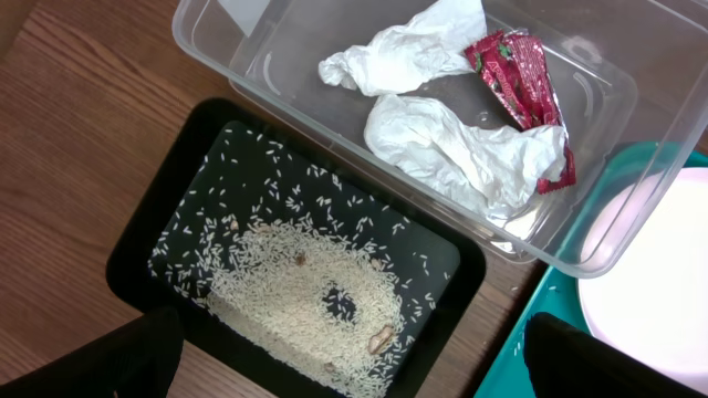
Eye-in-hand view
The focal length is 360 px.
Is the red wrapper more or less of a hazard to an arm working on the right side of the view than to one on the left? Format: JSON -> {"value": "more"}
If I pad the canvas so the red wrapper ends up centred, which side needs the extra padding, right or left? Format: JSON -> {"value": "right"}
